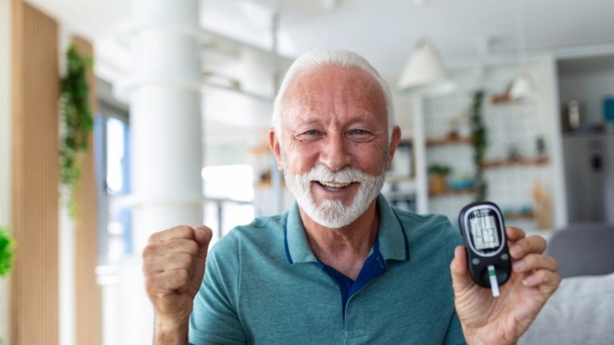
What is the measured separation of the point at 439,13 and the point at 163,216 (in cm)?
369

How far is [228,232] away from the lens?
4.75 ft

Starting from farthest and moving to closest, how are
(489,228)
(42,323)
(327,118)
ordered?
(42,323) > (327,118) > (489,228)

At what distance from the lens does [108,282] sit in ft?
19.8

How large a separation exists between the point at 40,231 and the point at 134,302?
69.4 inches

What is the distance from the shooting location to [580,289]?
1.37 m

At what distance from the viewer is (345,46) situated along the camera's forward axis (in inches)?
263

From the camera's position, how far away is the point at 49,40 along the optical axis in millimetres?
4621

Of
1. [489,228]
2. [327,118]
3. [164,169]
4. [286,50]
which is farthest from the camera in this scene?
[286,50]

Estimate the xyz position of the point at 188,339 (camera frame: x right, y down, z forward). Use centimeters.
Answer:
(-25, 35, 124)

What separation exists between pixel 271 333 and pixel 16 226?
3392 millimetres

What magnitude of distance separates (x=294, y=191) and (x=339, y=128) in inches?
7.7

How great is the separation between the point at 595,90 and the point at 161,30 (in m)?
6.44

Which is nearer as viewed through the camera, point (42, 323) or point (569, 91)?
point (42, 323)

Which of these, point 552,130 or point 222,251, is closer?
point 222,251

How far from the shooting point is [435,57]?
163 inches

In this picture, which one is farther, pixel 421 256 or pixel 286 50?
pixel 286 50

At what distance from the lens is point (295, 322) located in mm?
1308

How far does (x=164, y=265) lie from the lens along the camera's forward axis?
1.10 metres

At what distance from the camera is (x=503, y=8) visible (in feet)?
18.5

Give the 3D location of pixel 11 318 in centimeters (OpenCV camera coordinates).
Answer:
(-202, 100, 402)

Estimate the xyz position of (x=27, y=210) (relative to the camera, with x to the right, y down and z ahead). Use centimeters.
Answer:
(-200, 27, 419)

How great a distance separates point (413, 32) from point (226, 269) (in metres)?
5.31
